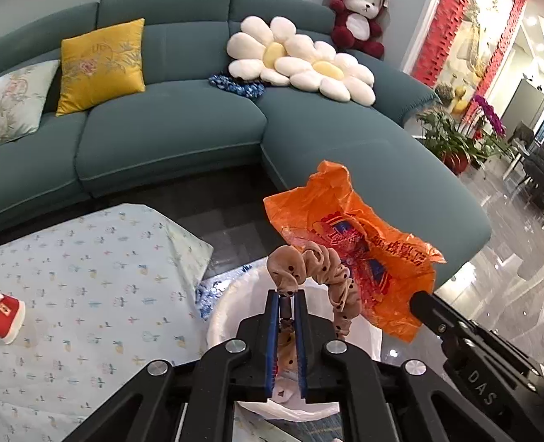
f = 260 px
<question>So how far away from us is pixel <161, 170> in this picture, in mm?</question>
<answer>approx. 806 mm</answer>
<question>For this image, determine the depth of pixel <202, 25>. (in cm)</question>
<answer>approx. 99.9 cm</answer>
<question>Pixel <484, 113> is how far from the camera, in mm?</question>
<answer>approx. 1366 mm</answer>
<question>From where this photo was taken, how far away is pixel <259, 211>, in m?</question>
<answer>approx. 1.109 m</answer>
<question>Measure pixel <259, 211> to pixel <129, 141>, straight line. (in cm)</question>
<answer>approx. 61.2 cm</answer>
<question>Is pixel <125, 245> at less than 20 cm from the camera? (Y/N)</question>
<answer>N</answer>
